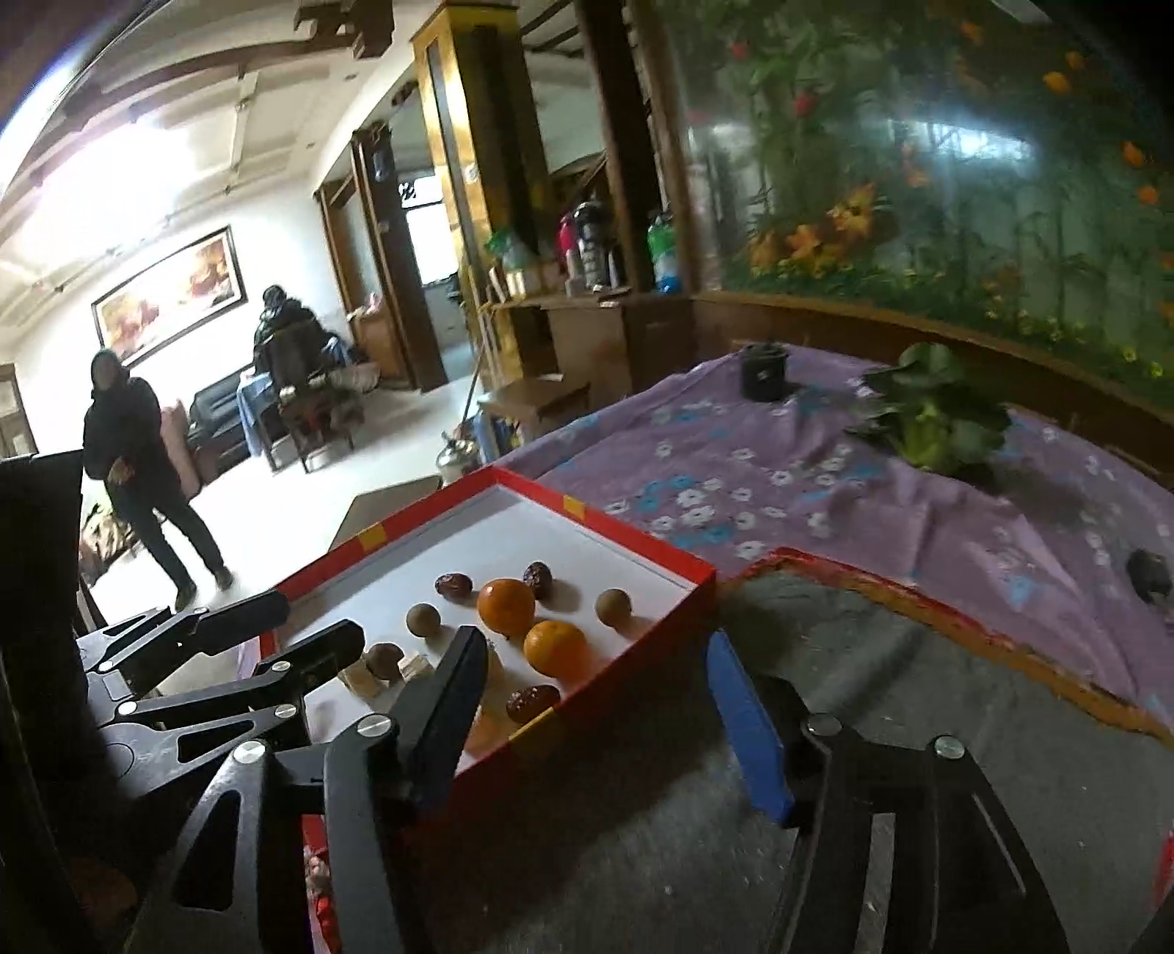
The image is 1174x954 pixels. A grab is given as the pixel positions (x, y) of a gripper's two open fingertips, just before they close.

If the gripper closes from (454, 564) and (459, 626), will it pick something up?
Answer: No

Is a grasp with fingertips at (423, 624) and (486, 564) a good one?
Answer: No

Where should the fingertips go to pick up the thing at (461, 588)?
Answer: [[416, 593], [500, 592]]

